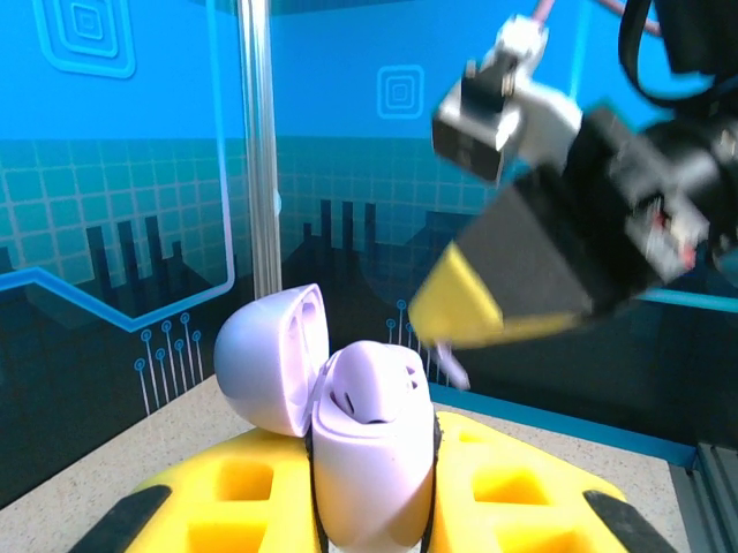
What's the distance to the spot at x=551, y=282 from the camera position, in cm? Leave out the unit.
16.6

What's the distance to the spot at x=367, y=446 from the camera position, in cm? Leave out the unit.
6.8

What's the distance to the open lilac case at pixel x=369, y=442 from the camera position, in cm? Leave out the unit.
6.8

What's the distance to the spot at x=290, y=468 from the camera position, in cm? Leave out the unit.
7.1

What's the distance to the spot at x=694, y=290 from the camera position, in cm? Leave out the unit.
58.3

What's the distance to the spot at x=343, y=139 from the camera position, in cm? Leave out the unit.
74.4

